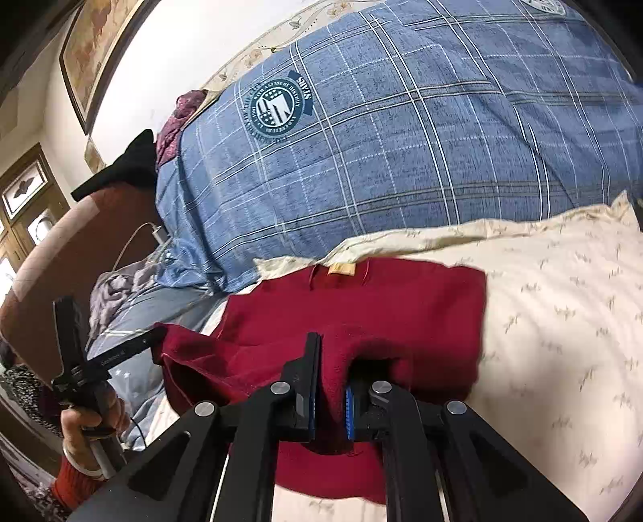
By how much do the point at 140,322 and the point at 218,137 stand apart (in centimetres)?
47.4

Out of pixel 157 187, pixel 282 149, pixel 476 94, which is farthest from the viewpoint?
pixel 157 187

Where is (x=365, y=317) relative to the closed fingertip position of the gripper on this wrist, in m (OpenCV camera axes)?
(0.041, 0.010, 0.128)

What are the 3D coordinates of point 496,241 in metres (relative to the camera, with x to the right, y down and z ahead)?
(0.232, -0.044, 0.276)

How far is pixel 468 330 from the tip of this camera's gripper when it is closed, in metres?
0.14

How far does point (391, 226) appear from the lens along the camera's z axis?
36.6 cm

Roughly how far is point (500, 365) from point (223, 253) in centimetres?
57.1

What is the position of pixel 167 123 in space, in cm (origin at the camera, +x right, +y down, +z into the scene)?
(-46.9, -44.8, 52.6)

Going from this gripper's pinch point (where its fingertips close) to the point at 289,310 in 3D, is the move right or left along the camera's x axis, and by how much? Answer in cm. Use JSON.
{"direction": "left", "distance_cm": 5.2}

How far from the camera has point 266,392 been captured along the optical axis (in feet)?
0.24

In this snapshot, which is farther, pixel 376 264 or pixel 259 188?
pixel 259 188

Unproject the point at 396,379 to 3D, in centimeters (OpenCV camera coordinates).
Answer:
(2.9, 4.3, 9.2)

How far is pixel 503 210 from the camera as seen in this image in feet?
0.91

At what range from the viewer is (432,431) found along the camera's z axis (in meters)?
0.06

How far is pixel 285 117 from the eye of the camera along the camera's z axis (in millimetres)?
368

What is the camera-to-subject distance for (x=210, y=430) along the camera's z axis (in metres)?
0.06

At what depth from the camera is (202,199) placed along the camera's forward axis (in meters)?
0.54

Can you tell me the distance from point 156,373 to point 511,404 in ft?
2.00

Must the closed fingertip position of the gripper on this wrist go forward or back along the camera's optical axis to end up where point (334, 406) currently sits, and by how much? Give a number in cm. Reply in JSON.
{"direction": "back", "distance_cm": 5.1}

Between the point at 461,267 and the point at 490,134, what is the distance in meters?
0.20

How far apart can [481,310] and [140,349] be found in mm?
373

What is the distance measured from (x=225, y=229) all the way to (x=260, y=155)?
197 mm

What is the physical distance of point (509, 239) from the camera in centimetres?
26.5

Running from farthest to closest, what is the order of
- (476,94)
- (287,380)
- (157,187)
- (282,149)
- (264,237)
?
1. (157,187)
2. (264,237)
3. (282,149)
4. (476,94)
5. (287,380)

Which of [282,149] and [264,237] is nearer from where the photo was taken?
[282,149]

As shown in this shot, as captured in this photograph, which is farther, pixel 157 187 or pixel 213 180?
pixel 157 187

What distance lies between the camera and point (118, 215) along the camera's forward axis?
57.7 cm
